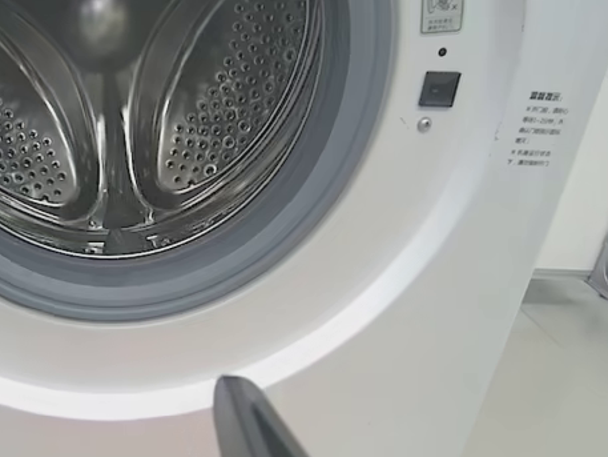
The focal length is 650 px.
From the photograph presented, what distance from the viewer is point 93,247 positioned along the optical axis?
1.477 feet

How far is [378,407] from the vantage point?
516 mm

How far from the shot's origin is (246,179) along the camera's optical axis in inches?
18.01

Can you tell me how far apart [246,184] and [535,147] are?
173mm

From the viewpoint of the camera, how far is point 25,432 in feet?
1.440

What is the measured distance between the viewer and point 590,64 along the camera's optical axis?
44.3cm

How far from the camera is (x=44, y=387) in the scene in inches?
17.55

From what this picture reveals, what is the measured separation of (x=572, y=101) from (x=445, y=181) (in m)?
0.080

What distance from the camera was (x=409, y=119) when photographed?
1.456 ft

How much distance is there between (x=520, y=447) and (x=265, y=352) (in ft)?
1.730

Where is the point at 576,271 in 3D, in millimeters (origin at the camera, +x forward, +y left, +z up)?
(1264, -437, -77)

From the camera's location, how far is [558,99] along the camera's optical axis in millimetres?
447

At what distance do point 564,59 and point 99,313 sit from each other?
0.320 metres

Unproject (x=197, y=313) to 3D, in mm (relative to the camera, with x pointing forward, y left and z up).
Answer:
(463, 73, -61)

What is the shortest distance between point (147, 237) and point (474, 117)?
21.9 cm

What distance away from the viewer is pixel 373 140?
445 millimetres

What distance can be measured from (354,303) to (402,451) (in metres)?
0.143

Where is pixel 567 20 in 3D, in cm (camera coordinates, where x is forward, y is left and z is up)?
(42.7, -13.9, 11.3)
